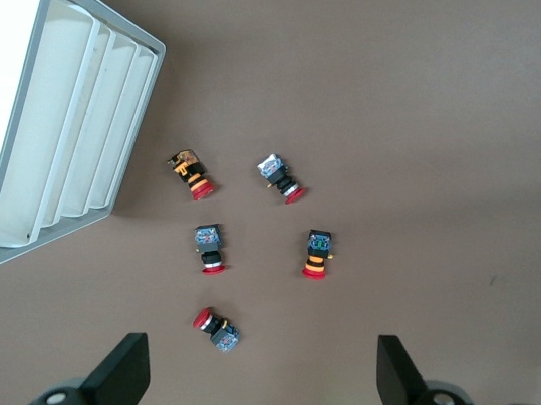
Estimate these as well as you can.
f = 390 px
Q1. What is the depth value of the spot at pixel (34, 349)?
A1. about 70.3 cm

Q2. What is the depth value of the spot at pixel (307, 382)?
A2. about 68.5 cm

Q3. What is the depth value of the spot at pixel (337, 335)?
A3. about 66.6 cm

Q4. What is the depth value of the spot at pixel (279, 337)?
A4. about 67.3 cm

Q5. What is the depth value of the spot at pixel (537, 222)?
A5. about 61.2 cm

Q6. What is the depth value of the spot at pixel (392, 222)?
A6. about 62.6 cm

